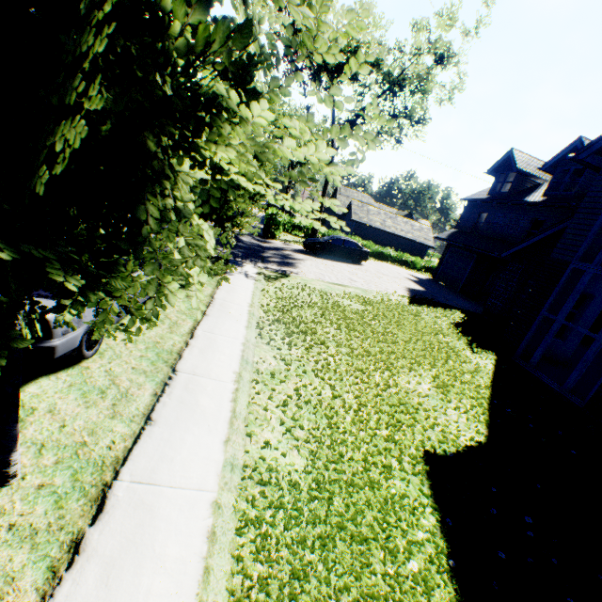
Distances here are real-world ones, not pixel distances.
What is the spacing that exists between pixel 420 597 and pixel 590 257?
11628 mm

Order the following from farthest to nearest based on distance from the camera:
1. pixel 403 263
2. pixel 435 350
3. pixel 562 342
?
pixel 403 263 → pixel 562 342 → pixel 435 350

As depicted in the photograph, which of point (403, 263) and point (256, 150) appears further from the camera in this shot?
point (403, 263)

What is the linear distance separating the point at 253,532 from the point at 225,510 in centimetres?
41

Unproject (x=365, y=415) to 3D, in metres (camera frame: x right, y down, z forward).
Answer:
(1.34, 2.37, 6.25)

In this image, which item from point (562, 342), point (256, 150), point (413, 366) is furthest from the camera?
point (562, 342)

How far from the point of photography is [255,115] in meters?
1.15

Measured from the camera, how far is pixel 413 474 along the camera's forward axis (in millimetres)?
5051

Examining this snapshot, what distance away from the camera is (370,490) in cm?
450

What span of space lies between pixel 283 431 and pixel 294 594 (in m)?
2.26

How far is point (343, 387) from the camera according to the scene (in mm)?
7047

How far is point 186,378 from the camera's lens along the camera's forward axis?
5504 mm

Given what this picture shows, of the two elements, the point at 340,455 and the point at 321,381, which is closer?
the point at 340,455

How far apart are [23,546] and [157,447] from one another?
1473mm

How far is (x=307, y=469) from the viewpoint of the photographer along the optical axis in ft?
14.8

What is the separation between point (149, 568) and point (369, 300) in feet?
40.0

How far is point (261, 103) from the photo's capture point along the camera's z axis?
1.08 meters

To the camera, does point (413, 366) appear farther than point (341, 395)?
Yes

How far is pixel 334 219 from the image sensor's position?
171 centimetres

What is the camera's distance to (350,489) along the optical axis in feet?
14.4

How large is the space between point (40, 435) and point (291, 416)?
3523 mm

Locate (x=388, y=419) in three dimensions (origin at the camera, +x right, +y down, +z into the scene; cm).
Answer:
(181, 245, 621)

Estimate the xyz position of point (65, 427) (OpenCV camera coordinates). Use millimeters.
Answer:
(-3040, 1632, 3883)
